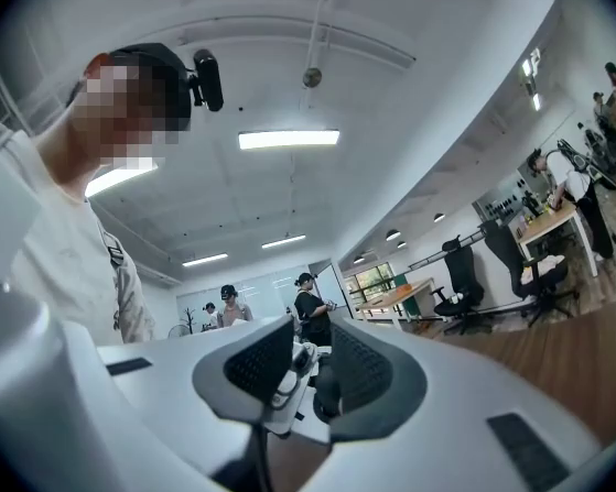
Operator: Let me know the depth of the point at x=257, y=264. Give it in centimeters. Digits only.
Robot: 526.6
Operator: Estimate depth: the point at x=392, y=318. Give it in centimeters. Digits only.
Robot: 198.8
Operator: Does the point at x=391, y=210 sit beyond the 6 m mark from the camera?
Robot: No
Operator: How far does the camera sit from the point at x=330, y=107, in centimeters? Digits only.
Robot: 206.3
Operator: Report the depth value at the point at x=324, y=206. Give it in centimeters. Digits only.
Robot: 487.2
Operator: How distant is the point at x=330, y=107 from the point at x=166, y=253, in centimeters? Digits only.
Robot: 578.0
